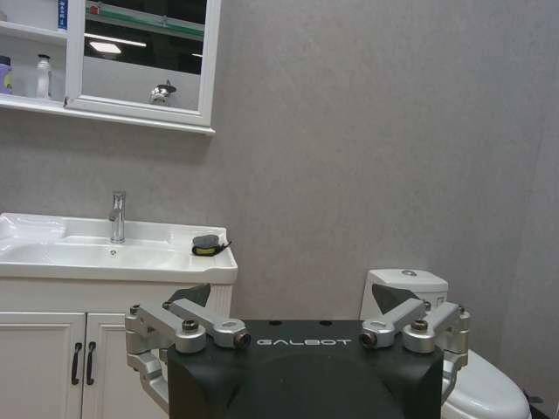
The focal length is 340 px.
**Is the spot at (265, 195) nearer than 0.7 meters to the camera or not?**
nope

**Does the spot at (219, 159) fall at a range of less than 2.1 meters from the camera?**
yep

**Which is closer: the spot at (197, 239), the spot at (539, 174)?**
the spot at (197, 239)

**If I'm looking through this camera, how far away is the spot at (386, 124), in m?**
1.51 meters

